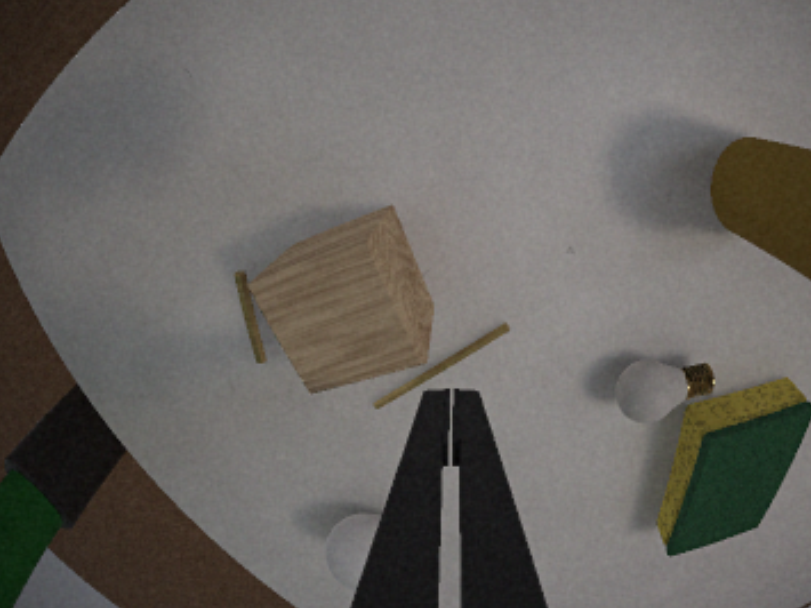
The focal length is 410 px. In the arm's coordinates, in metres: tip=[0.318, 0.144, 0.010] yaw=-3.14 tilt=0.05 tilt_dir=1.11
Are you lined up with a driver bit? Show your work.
Driver bit: pixel (442, 366)
Where the gripper would land: (453, 329)
Offset right in the image ≈ -0.004 m
Offset up in the image ≈ -0.013 m
Image right, in the arm's axes = (cos(yaw), sin(yaw)) = (cos(-3.14), sin(-3.14)) = (-1.000, -0.002)
Image up, in the arm's axes = (-sin(yaw), cos(yaw)) = (0.002, -1.000)
Move = offset right · image right + offset up · image up = -0.004 · (-1.000, -0.002) + (-0.013) · (0.002, -1.000) = (0.004, 0.013) m
New position = tip + move = (0.318, 0.144) + (0.004, 0.013) = (0.322, 0.157) m
Distance to move = √(0.004² + 0.013²) = 0.014 m
Lined up (within 0.02 m)? 0.014 < 0.02, so yes
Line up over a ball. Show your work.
Ball: pixel (350, 547)
Where the gripper would land: (453, 329)
Offset right in the image ≈ -0.043 m
Offset up in the image ≈ -0.093 m
Image right, in the arm's axes = (cos(yaw), sin(yaw)) = (cos(-3.14), sin(-3.14)) = (-1.000, -0.002)
Image up, in the arm's axes = (-sin(yaw), cos(yaw)) = (0.002, -1.000)
Move = offset right · image right + offset up · image up = -0.043 · (-1.000, -0.002) + (-0.093) · (0.002, -1.000) = (0.043, 0.093) m
New position = tip + move = (0.318, 0.144) + (0.043, 0.093) = (0.361, 0.237) m
Distance to move = √(0.043² + 0.093²) = 0.102 m
Lined up to begin with (within 0.02 m)? 0.102 ≥ 0.02, so no
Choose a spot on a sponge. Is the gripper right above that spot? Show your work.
Sponge: pixel (732, 462)
Where the gripper would land: (453, 329)
Offset right in the image ≈ 0.114 m
Offset up in the image ≈ -0.047 m
Image right, in the arm's axes = (cos(yaw), sin(yaw)) = (cos(-3.14), sin(-3.14)) = (-1.000, -0.002)
Image up, in the arm's axes = (-sin(yaw), cos(yaw)) = (0.002, -1.000)
Move = offset right · image right + offset up · image up = 0.114 · (-1.000, -0.002) + (-0.047) · (0.002, -1.000) = (-0.114, 0.047) m
New position = tip + move = (0.318, 0.144) + (-0.114, 0.047) = (0.204, 0.191) m
Distance to move = √((-0.114)² + 0.047²) = 0.123 m
Lined up (within 0.02 m)? 0.123 ≥ 0.02, so no
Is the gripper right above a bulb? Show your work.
Bulb: pixel (659, 389)
Where the gripper would land: (453, 329)
Offset right in the image ≈ 0.067 m
Offset up in the image ≈ -0.011 m
Image right, in the arm's axes = (cos(yaw), sin(yaw)) = (cos(-3.14), sin(-3.14)) = (-1.000, -0.002)
Image up, in the arm's axes = (-sin(yaw), cos(yaw)) = (0.002, -1.000)
Move = offset right · image right + offset up · image up = 0.067 · (-1.000, -0.002) + (-0.011) · (0.002, -1.000) = (-0.067, 0.011) m
New position = tip + move = (0.318, 0.144) + (-0.067, 0.011) = (0.251, 0.155) m
Distance to move = √((-0.067)² + 0.011²) = 0.068 m
Lined up (within 0.02 m)? 0.068 ≥ 0.02, so no
